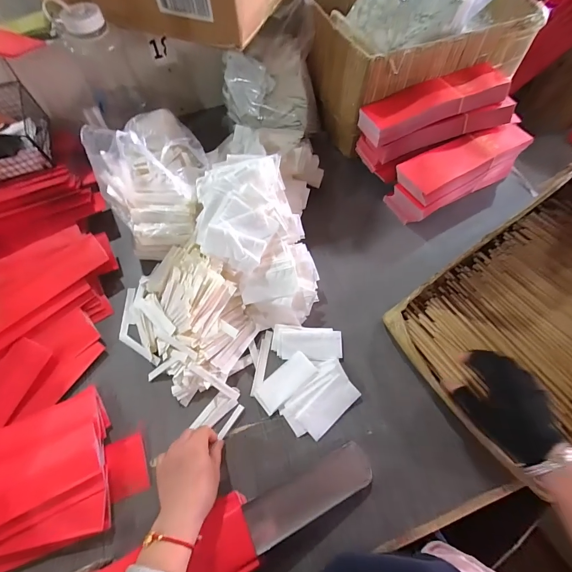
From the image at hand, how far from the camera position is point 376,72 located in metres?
0.57

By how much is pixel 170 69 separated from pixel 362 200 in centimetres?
52.4

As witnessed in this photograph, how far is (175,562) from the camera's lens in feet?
1.07

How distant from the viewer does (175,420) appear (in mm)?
484

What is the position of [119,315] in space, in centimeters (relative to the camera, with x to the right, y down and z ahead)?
(-29.6, 5.2, 56.6)

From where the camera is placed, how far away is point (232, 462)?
45.7 cm

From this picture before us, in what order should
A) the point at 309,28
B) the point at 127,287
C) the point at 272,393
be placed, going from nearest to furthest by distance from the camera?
the point at 272,393
the point at 127,287
the point at 309,28

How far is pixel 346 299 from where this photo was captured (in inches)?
22.29

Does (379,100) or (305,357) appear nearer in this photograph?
(305,357)

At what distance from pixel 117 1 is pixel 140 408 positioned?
0.77m

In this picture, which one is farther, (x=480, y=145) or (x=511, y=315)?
(x=480, y=145)

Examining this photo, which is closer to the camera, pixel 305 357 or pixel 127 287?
pixel 305 357

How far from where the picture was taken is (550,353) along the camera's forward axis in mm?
478

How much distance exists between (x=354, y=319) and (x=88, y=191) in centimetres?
57.7

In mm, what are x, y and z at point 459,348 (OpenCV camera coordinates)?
(260, 94, 478)

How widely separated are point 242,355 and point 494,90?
2.230ft

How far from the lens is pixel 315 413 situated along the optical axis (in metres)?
0.48

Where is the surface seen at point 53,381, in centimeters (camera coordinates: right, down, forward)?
(-36.8, 15.1, 50.4)

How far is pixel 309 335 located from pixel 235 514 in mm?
263

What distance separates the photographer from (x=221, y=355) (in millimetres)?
501

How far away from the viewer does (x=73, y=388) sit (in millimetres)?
506

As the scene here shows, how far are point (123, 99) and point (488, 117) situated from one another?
2.479 feet

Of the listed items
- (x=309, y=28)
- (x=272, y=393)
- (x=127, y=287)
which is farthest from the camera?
(x=309, y=28)
